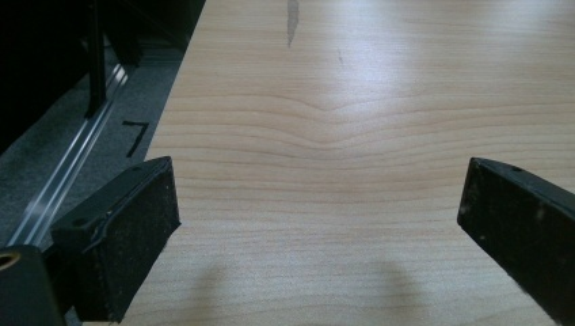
| point (522, 309) z-depth | 0.12 meters |
| point (46, 171) rearward offset from point (364, 97) | 0.88 meters |
| greater camera distance (point (381, 302), point (65, 194)) | point (65, 194) |
| depth to point (473, 275) | 0.12 meters |
| point (312, 141) depth | 0.17 meters |
| Euclidean distance point (522, 309) to point (65, 194) | 1.25 meters |
